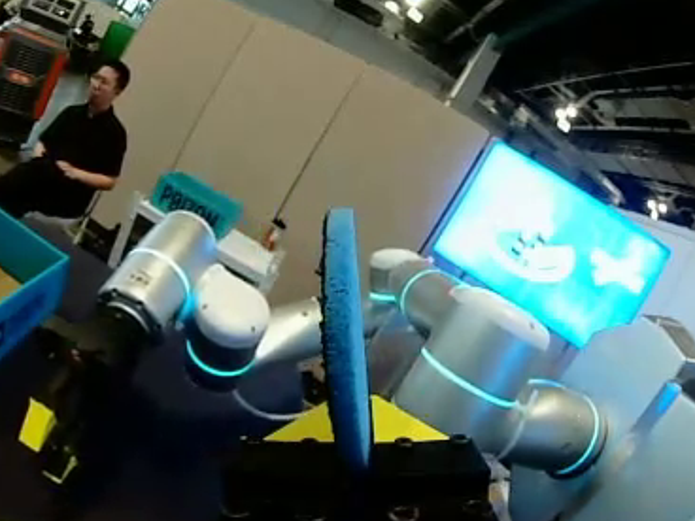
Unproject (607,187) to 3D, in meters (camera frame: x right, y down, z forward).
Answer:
(4.711, -1.288, 6.068)

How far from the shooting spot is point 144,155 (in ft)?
7.302

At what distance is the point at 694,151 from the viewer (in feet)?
13.226

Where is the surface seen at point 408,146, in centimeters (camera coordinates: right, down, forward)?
(33.4, -62.4, 210.3)

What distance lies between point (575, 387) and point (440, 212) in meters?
1.691

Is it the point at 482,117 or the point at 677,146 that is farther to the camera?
the point at 482,117

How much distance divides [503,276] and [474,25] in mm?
5170

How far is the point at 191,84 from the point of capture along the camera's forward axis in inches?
84.03

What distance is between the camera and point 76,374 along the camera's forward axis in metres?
0.287

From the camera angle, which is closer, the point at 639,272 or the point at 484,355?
the point at 484,355

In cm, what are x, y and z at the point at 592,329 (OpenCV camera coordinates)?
(113.0, 33.1, 158.8)

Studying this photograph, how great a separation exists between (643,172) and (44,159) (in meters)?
7.404

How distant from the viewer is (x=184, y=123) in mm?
2183

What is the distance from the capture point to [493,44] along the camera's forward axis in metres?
5.174

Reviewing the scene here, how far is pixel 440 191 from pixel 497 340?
1.864 meters

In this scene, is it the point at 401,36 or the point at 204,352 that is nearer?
the point at 204,352

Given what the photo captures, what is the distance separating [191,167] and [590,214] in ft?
7.162

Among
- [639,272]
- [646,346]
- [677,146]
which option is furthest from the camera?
[677,146]

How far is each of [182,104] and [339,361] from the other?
2504 millimetres

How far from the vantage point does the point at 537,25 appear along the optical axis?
4.072 meters

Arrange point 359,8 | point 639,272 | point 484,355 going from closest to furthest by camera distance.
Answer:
point 484,355, point 639,272, point 359,8

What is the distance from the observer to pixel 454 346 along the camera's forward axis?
38.2cm

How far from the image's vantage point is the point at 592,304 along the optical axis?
5.214ft
